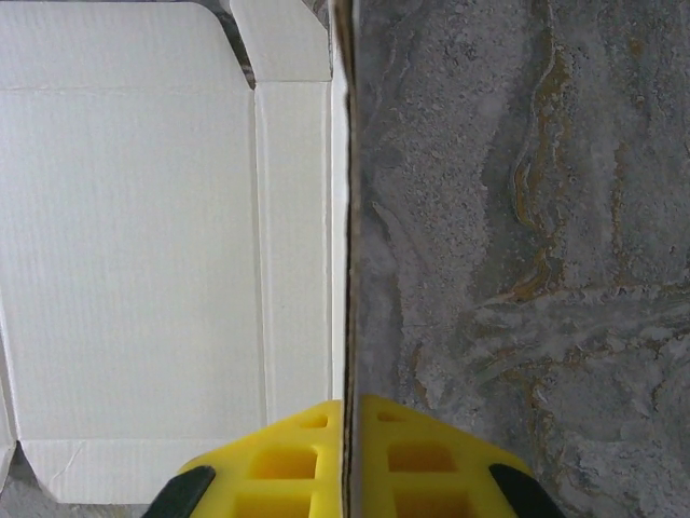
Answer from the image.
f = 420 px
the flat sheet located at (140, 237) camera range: 22 centimeters
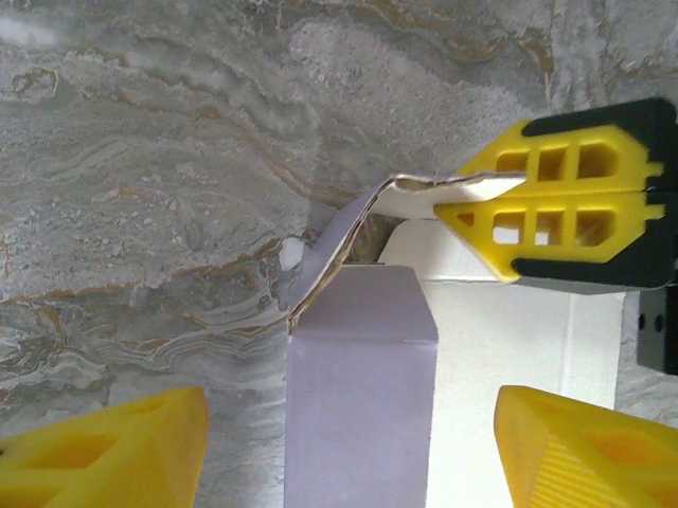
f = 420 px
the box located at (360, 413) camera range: 11 centimeters
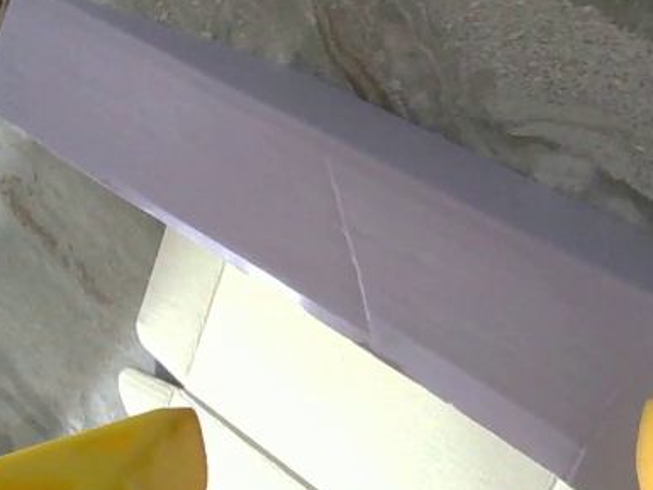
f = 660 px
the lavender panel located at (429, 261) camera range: 14 centimeters
